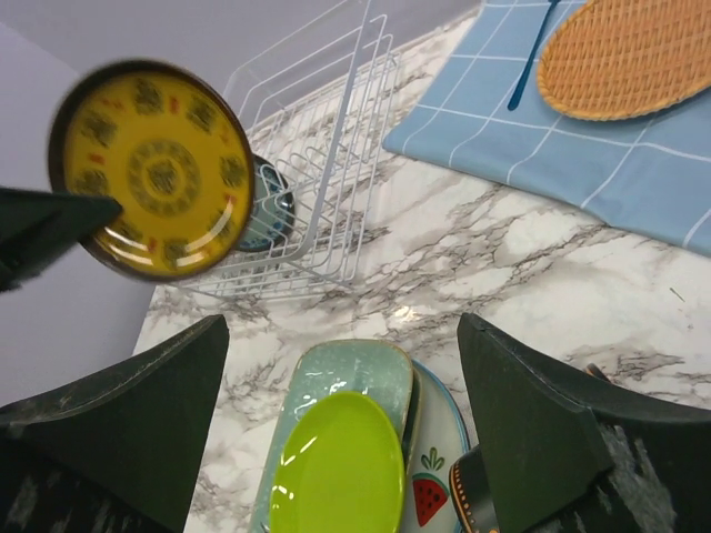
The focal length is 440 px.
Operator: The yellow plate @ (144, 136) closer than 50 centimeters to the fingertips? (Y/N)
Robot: Y
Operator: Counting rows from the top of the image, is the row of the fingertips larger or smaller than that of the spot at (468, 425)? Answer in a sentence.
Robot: The row number is smaller for the fingertips.
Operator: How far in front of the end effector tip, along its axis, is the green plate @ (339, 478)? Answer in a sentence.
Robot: In the pointing direction, the distance still to close between the jaws and the green plate @ (339, 478) is 0.014 meters.
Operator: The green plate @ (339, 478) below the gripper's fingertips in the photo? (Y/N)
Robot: Y.
